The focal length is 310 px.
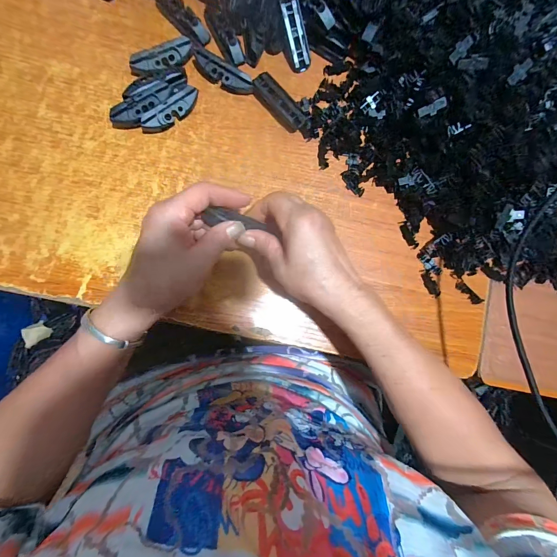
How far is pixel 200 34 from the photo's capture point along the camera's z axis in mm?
346

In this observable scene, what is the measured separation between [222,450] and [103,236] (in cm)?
24.9

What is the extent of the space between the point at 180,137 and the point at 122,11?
0.16m

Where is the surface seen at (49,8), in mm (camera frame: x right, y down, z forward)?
(-264, -310, 353)

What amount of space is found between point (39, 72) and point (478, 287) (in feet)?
1.82

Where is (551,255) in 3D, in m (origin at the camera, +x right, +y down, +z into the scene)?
(0.329, -0.028, 0.370)

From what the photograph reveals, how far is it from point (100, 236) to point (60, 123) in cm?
13.2

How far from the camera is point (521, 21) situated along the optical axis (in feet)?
0.96

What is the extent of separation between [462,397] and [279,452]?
0.18m

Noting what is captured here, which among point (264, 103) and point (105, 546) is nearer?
point (105, 546)

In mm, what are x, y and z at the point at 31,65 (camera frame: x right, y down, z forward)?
(-269, -231, 333)

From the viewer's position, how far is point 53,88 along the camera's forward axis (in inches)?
13.23

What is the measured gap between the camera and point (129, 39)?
1.144ft

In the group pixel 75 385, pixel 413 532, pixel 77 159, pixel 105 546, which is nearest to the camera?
pixel 105 546

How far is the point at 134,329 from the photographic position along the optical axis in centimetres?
25.1

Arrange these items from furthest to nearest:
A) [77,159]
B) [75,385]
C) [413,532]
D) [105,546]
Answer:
[77,159], [75,385], [413,532], [105,546]

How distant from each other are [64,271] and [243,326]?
0.20 metres

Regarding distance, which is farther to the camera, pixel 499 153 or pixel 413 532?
pixel 499 153

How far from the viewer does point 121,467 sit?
0.23 meters

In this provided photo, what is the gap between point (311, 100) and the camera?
0.36m

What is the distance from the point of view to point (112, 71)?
13.61 inches

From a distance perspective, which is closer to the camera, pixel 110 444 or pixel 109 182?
pixel 110 444

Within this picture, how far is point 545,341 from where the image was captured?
39.0 cm
